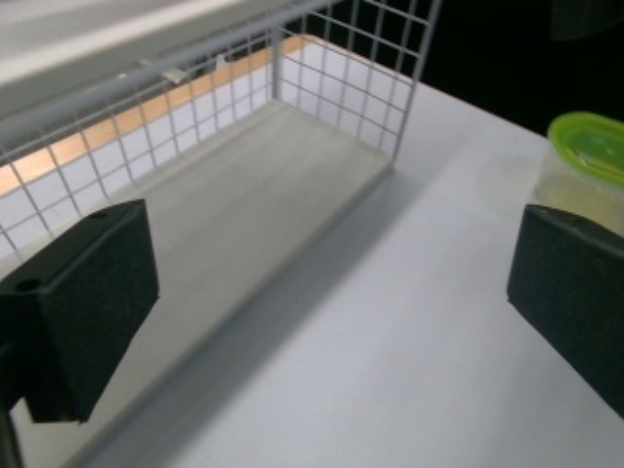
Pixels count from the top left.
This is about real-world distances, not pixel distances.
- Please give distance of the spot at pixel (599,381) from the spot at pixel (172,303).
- ~252 mm.
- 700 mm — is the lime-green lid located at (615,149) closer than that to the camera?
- Yes.
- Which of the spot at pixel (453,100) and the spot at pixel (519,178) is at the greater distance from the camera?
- The spot at pixel (453,100).
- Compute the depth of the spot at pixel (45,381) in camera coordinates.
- ~66 mm.
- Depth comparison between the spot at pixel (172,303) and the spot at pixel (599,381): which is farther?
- The spot at pixel (172,303).
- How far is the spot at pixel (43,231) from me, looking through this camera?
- ~323 mm.
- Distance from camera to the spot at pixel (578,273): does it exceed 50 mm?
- Yes.
